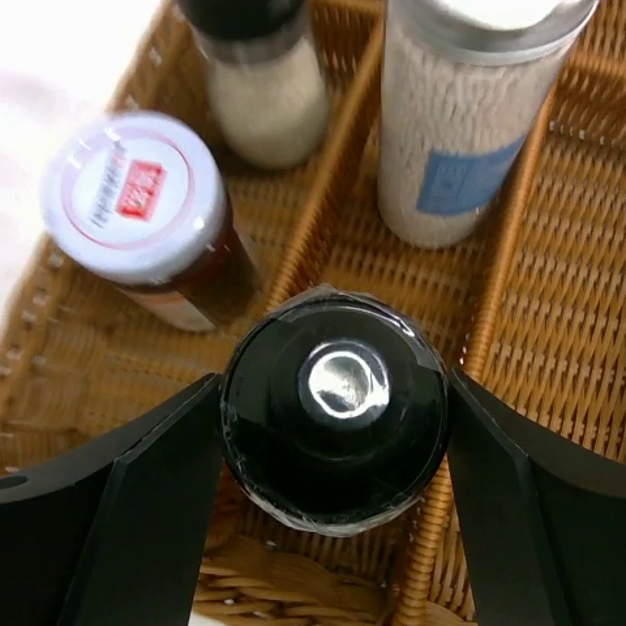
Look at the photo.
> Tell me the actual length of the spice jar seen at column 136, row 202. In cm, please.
9.9 cm
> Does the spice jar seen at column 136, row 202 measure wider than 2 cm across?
yes
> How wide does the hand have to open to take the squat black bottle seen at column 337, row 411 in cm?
5.6 cm
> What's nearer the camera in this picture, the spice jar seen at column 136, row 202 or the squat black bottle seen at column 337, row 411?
the squat black bottle
